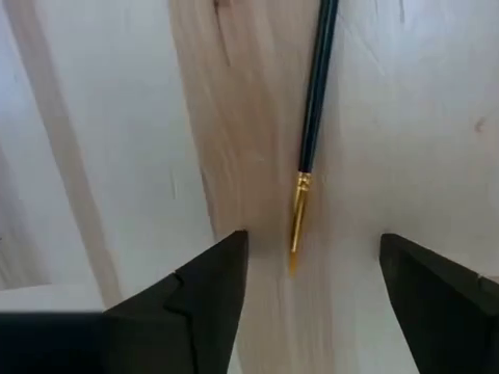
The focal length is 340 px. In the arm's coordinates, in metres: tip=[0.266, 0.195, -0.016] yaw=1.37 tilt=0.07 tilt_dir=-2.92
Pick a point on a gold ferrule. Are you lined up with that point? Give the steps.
Gold ferrule: at (304, 176)
Spot straight below the gripper: (318, 246)
Gap right in the image ≈ -0.005 m
Gap up in the image ≈ 0.024 m
Image right, in the arm's axes = (cos(yaw), sin(yaw)) = (cos(1.37), sin(1.37)) = (0.199, 0.980)
Image up, in the arm's axes = (-sin(yaw), cos(yaw)) = (-0.980, 0.199)
Move = gap right · image right + gap up · image up = -0.005 · (0.199, 0.980) + 0.024 · (-0.980, 0.199) = (-0.025, 0.000) m
New position = tip + move = (0.266, 0.195) + (-0.025, 0.000) = (0.241, 0.195) m
Length of the move = √((-0.025)² + 0.000²) = 0.025 m
Lined up (within 0.02 m)? 0.025 ≥ 0.02, so no
